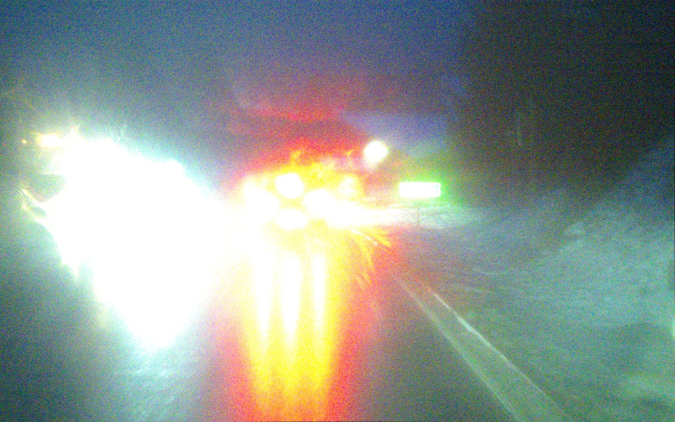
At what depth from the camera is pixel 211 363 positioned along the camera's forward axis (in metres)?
10.4

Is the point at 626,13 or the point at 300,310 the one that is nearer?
the point at 626,13

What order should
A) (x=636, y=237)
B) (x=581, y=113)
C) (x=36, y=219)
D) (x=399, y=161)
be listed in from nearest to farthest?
(x=636, y=237) → (x=581, y=113) → (x=36, y=219) → (x=399, y=161)

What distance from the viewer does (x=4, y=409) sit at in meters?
8.33

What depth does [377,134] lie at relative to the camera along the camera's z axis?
39947mm

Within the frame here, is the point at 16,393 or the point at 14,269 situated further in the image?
the point at 14,269

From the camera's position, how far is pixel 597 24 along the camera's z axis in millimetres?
26766

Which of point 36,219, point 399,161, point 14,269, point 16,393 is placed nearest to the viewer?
point 16,393

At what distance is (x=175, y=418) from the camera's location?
7986 millimetres

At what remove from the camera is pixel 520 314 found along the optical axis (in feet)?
45.3

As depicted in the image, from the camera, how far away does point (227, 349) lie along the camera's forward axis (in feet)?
37.6

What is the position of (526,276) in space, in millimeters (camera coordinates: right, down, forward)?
(3176, 1162, 20058)

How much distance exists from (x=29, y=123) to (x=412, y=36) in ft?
40.6

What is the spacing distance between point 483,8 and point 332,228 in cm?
3229

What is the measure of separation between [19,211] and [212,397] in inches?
856

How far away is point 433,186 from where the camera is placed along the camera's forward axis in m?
32.0

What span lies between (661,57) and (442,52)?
31.3 feet

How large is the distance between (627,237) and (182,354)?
35.1ft

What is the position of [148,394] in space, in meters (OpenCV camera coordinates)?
(-1.40, 1.39, 8.99)

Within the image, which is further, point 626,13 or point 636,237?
point 626,13

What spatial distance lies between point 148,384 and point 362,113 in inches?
1220

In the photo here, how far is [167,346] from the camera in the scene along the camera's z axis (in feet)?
37.2

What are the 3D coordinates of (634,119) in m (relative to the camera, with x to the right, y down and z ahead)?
(5.92, -1.72, 23.90)
